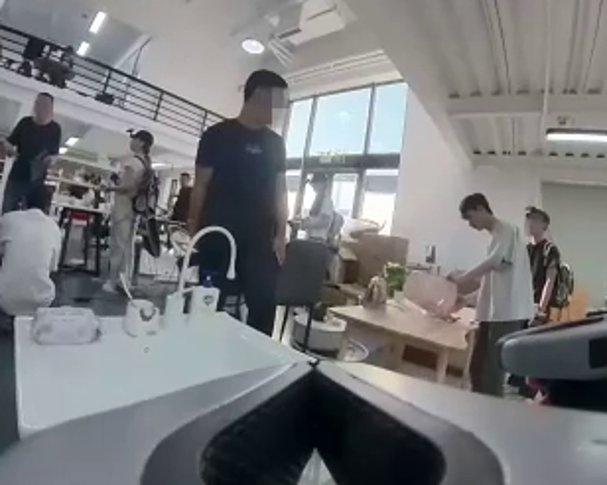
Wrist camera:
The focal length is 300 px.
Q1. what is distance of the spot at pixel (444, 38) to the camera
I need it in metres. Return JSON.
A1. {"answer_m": 2.02}

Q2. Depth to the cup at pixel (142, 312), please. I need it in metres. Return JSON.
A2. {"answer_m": 0.81}

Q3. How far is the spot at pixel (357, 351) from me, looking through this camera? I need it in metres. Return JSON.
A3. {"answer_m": 2.28}

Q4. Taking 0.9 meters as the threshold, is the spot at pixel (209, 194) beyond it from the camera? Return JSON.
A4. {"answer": true}

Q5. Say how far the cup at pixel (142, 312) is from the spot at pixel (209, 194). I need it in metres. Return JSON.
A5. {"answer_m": 0.78}

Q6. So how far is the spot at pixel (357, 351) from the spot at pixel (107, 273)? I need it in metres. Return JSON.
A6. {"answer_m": 3.07}

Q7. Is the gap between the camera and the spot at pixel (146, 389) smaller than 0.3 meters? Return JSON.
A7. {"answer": false}

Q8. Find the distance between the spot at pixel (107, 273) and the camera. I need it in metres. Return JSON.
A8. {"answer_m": 3.33}

